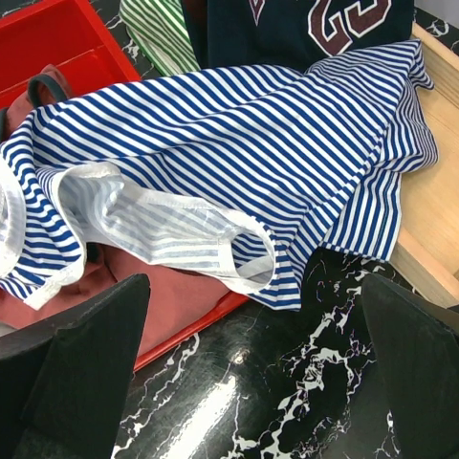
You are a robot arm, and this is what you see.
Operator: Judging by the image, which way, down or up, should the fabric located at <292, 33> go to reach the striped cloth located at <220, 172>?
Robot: Down
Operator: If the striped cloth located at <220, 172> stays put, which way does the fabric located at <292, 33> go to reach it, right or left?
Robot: Left
